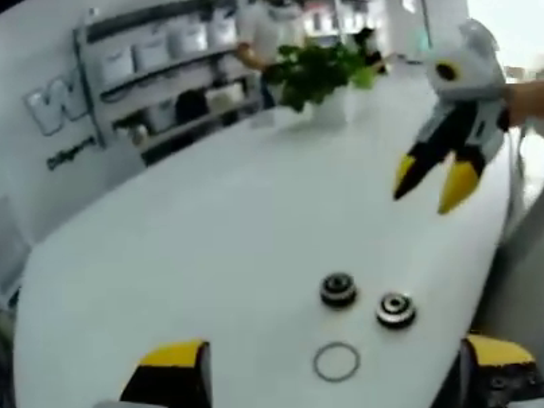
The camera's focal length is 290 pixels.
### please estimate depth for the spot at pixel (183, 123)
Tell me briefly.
About 91.0 in.

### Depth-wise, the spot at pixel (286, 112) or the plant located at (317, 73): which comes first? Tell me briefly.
Closer: the plant located at (317, 73)

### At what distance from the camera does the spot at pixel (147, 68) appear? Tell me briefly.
Somewhere near 73.7 in.

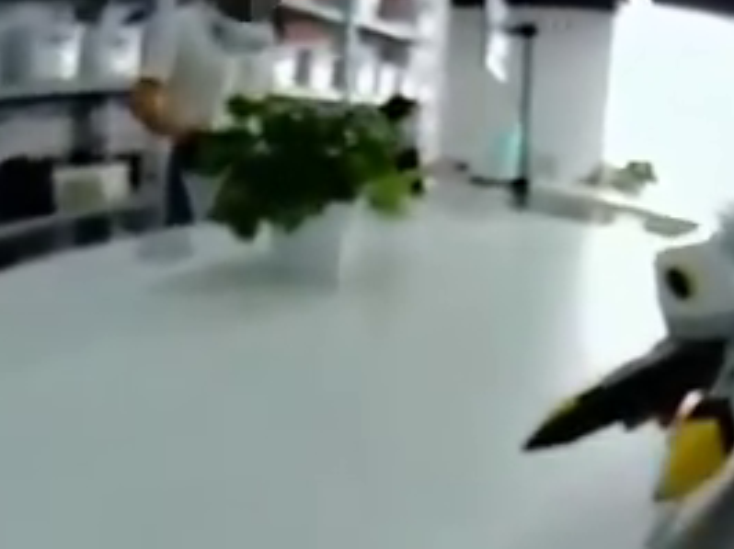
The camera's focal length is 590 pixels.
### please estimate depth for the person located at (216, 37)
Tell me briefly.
About 64.2 in.

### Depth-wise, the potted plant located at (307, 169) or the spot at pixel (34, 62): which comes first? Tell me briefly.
Closer: the potted plant located at (307, 169)

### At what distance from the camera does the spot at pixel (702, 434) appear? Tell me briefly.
Somewhere near 10.0 in.

